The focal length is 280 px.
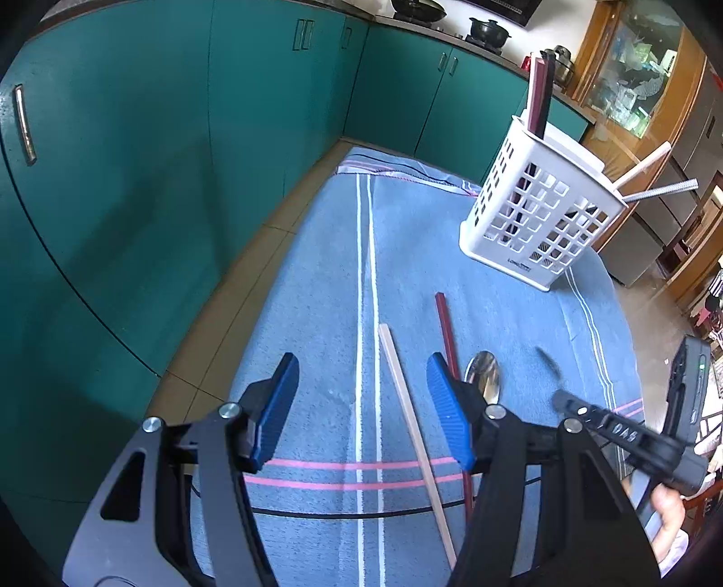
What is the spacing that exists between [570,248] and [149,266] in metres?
0.639

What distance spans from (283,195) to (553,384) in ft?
3.222

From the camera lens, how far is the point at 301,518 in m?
0.123

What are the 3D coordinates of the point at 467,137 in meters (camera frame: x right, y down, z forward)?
(0.578, -0.816, 1.284)

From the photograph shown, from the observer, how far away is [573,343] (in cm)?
26.1

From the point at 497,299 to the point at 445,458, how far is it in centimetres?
17.6

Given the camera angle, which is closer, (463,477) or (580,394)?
(463,477)

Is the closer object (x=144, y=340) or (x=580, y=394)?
(x=580, y=394)

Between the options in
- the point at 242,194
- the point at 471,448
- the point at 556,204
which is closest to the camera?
the point at 471,448

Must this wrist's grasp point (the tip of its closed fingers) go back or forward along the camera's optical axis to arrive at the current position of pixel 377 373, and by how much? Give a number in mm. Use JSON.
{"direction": "forward", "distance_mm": 66}

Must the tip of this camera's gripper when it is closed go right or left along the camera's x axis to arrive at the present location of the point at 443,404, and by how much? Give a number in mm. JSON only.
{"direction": "right", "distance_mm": 30}

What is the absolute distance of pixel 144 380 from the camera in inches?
17.45

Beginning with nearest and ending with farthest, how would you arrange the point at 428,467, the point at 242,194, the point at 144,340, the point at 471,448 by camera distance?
the point at 471,448, the point at 428,467, the point at 144,340, the point at 242,194

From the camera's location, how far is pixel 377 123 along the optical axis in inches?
53.27

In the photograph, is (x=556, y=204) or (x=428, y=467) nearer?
(x=428, y=467)

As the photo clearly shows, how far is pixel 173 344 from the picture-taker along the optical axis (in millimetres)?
551

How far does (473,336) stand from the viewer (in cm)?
23.7

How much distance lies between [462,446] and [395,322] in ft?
0.528

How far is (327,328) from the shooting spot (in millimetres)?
210

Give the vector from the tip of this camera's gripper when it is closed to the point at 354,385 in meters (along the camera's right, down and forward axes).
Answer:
(-0.005, 0.035, 0.057)

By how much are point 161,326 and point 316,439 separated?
0.521m

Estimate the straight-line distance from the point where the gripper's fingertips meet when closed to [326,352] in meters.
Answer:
0.074

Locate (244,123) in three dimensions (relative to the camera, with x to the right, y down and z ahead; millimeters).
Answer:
(-272, -380, 524)

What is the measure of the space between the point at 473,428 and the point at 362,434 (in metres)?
0.118

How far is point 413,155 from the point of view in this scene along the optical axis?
1.458m

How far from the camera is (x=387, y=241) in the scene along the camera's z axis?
28.1 cm

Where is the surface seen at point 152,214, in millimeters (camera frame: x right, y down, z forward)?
(-358, -124, 365)
